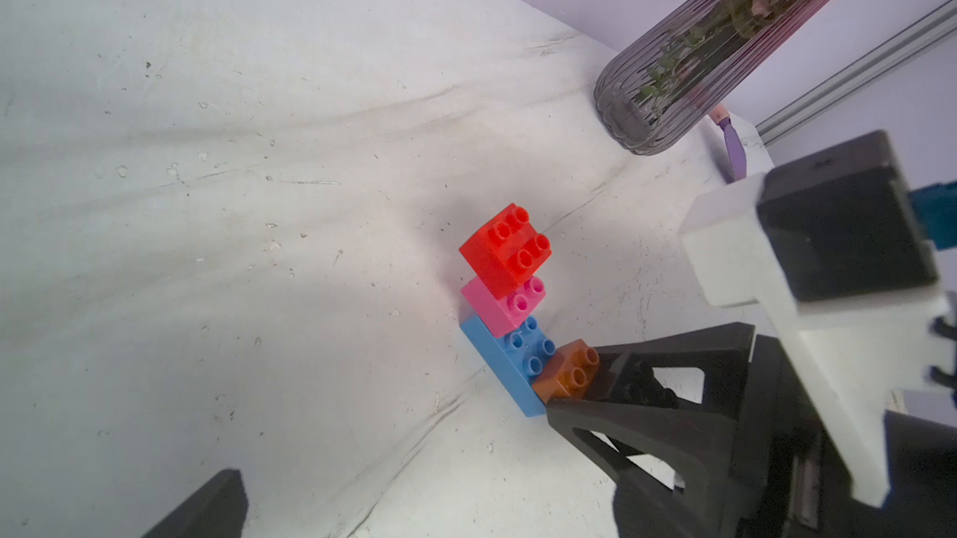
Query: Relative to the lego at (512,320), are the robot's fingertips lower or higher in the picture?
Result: lower
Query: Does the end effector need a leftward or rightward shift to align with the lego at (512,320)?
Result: right
